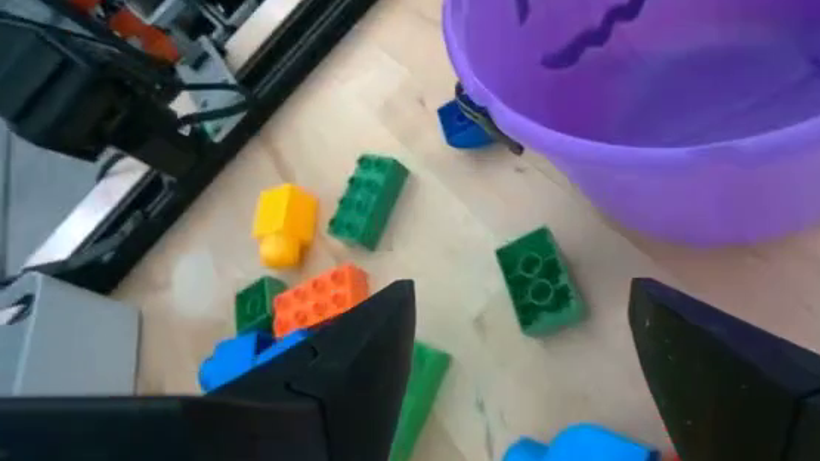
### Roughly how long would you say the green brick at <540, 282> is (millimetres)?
52 millimetres.

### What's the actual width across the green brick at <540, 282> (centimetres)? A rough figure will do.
Close to 3 centimetres.

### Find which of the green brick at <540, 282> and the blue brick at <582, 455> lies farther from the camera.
The more distant is the green brick.

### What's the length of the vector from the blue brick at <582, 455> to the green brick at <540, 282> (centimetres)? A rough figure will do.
About 8 centimetres apart.

